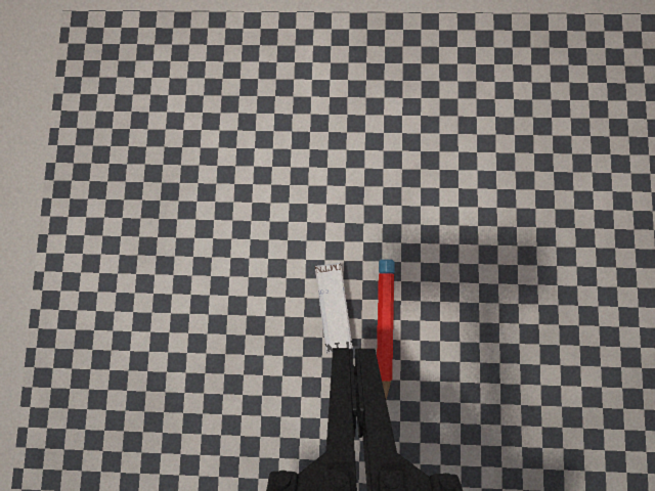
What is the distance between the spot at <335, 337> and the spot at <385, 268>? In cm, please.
5.0
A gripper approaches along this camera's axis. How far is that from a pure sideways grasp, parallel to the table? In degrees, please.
84
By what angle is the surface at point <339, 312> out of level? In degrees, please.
0
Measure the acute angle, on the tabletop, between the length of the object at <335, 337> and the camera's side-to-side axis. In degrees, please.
82
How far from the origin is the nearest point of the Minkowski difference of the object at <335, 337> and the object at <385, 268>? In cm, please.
1.5
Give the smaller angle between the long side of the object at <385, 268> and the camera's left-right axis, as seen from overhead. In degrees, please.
88
